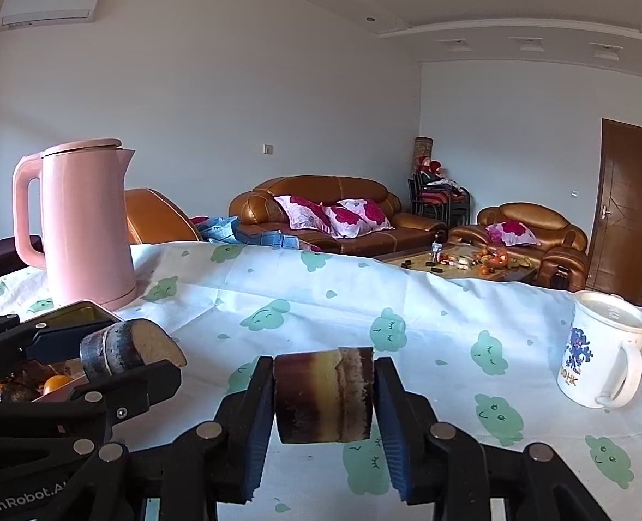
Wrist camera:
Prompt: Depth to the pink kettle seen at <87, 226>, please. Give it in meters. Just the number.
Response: 0.35

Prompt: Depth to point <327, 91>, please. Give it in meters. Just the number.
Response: 3.25

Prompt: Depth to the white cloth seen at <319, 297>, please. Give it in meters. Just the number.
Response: 0.42

